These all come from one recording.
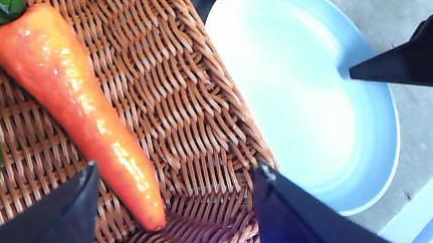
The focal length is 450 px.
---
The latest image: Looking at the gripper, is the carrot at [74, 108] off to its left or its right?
Left.

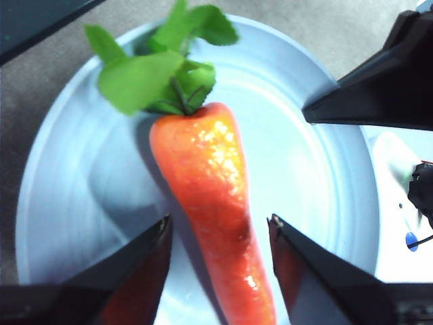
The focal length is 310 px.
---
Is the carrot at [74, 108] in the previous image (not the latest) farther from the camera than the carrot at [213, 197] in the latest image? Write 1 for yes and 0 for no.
1

